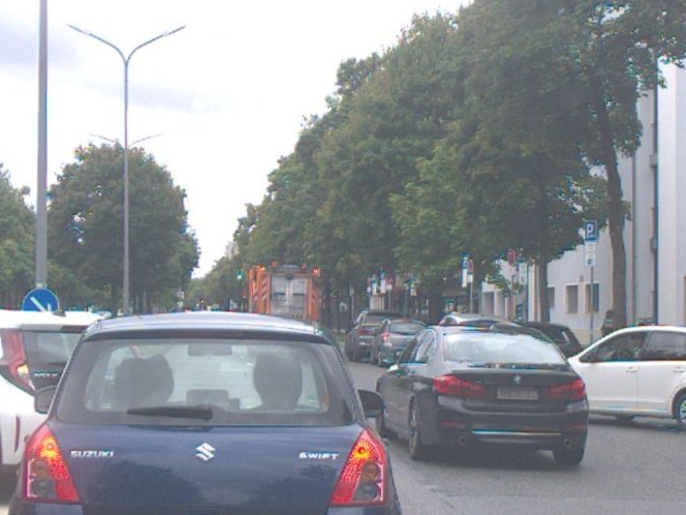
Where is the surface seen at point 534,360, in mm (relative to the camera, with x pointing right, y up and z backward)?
(1984, -1019, -17392)

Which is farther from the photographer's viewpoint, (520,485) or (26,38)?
(26,38)

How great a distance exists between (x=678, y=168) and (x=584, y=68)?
75.0ft

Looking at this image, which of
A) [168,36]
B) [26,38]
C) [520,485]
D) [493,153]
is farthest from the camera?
[168,36]

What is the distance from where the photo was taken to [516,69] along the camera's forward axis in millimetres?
36774

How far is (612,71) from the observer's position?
1302 inches

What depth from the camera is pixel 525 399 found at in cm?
1686

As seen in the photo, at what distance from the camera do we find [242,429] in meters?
6.72

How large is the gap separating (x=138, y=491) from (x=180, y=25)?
5028 cm

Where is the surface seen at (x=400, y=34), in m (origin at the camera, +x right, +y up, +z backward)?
(2.04, 7.63, -60.52)

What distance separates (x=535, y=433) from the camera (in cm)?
1682

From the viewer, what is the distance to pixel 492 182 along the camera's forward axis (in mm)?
40914

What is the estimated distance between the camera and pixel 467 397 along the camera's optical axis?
1692cm

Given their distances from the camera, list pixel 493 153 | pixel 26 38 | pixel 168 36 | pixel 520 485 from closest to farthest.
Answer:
pixel 520 485 < pixel 26 38 < pixel 493 153 < pixel 168 36

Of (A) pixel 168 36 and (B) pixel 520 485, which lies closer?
(B) pixel 520 485

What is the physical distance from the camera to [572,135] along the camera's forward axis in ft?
116

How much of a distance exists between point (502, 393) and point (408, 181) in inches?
1683

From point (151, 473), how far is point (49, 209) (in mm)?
72122

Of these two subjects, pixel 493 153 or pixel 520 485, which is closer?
pixel 520 485

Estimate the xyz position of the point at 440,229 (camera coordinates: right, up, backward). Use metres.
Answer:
(3.12, 0.86, -53.72)

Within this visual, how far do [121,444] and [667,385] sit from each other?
1853 centimetres

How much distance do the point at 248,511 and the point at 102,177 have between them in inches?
2808

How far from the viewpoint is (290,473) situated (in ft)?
21.9
